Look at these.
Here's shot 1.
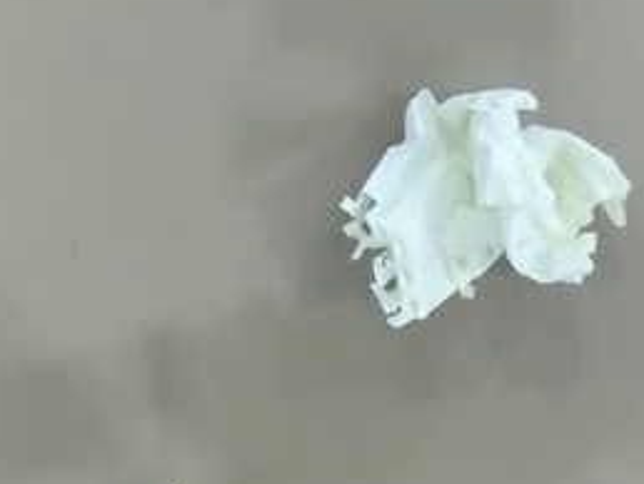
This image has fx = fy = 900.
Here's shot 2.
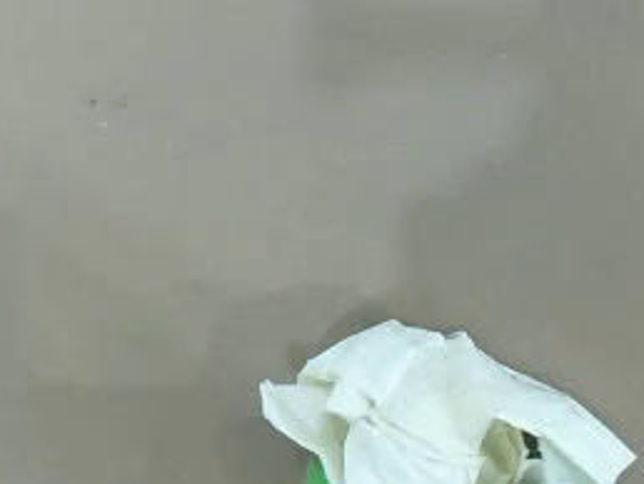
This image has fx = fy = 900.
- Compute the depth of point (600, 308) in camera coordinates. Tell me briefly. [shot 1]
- Its depth is about 25.2 cm.
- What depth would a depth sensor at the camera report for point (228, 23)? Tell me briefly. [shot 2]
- Approximately 14.5 cm.
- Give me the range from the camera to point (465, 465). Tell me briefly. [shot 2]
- That's 12.6 cm.
